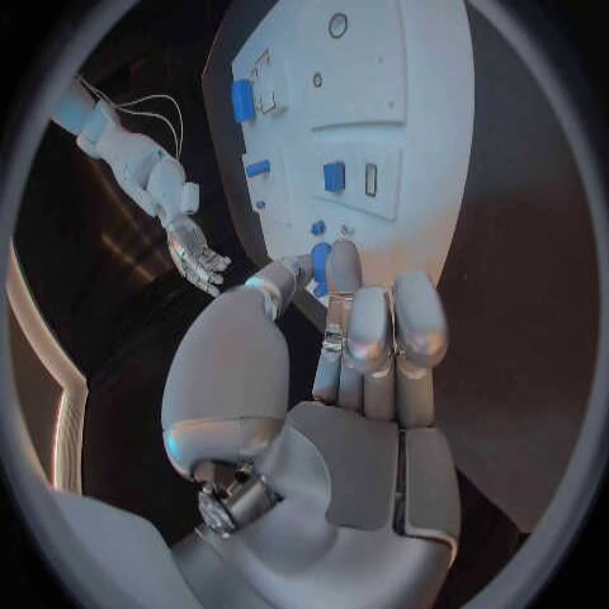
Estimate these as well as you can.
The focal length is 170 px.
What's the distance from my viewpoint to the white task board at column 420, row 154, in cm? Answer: Around 9.6 centimeters
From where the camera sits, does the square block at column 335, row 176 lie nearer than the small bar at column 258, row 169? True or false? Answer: True
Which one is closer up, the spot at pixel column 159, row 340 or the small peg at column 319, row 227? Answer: The small peg at column 319, row 227
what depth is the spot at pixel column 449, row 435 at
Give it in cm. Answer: Around 18.3 centimeters
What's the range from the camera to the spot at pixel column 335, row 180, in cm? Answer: Around 15.0 centimeters
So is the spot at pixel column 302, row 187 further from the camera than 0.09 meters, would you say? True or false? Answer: True
